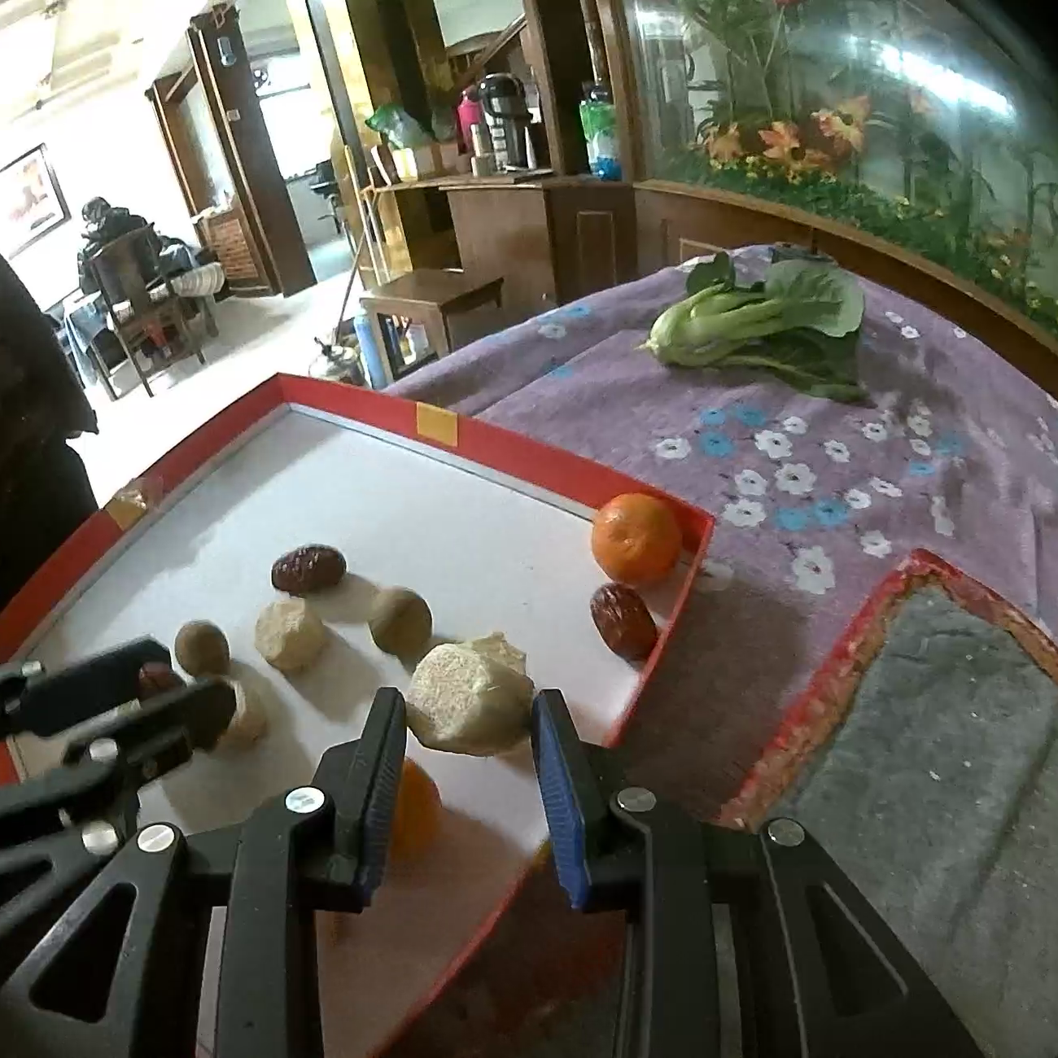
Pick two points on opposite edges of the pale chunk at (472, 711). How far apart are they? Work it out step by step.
Physical size ~ 2.8 cm
Opposite edges: (458, 641), (481, 756)
Size in the image = sqrt((481 - 458)**2 + (756 - 641)**2) = 117 px
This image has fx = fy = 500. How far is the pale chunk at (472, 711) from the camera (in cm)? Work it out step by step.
Depth = focal length * physical size / size in the image = 500 * 2.8 / 117 = 12.0 cm
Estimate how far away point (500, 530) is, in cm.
20.9
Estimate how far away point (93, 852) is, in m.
0.061
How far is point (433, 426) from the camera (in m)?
0.236
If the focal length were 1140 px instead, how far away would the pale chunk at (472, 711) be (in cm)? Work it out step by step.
Depth = focal length * physical size / size in the image = 1140 * 2.8 / 117 = 27.3 cm
